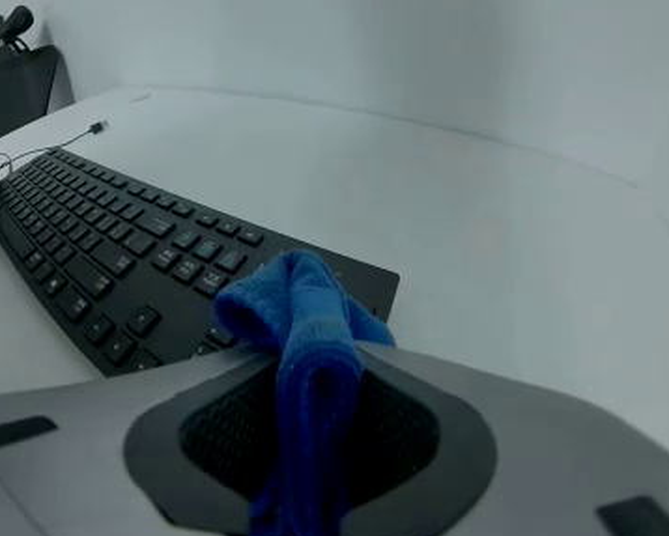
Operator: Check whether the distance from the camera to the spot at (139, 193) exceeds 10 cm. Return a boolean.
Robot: true
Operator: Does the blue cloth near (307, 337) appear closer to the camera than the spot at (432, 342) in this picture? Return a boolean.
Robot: true
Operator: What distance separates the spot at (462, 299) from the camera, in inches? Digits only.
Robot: 7.1
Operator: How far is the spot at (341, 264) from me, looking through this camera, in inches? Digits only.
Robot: 6.6
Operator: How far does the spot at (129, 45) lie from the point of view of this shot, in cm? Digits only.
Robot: 45.1
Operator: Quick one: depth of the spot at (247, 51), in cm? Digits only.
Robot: 40.3
